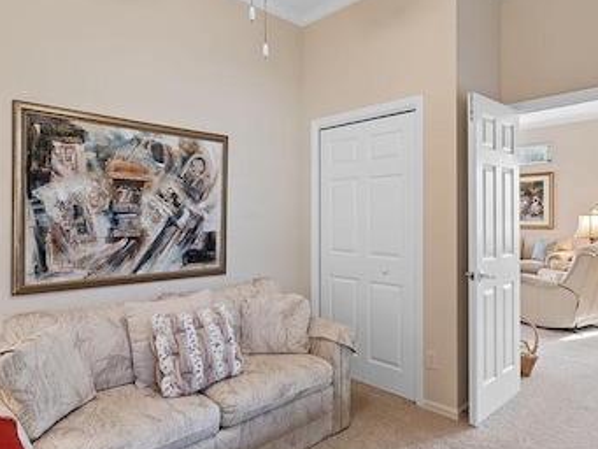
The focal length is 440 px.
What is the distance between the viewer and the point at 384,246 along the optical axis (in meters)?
3.37

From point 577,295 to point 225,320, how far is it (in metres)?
4.32

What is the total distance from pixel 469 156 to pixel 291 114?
1610mm

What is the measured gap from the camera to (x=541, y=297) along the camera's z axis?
524cm

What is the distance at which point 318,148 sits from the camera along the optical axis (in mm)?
3789

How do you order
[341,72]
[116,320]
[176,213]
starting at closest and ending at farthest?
1. [116,320]
2. [176,213]
3. [341,72]

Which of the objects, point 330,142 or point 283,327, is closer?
point 283,327

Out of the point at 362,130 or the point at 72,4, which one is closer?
the point at 72,4

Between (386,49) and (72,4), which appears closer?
(72,4)

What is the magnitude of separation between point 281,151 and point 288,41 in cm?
98

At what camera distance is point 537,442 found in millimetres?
2627

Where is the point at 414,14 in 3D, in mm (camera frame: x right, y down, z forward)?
(823, -1497, 3133)

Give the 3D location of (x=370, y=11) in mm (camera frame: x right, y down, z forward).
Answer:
(555, -1658, 3406)

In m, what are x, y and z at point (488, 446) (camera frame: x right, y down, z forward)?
(1.12, 1.31, 2.60)

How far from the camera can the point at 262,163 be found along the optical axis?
358 cm

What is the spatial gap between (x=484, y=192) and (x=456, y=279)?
62 cm

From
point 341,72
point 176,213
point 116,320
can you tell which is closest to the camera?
point 116,320

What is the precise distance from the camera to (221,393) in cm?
219

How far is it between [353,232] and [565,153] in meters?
6.21

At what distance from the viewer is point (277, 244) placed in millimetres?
3710

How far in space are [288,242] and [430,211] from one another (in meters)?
1.27

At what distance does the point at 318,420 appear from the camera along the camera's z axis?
261 centimetres

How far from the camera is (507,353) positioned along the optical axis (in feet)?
10.4
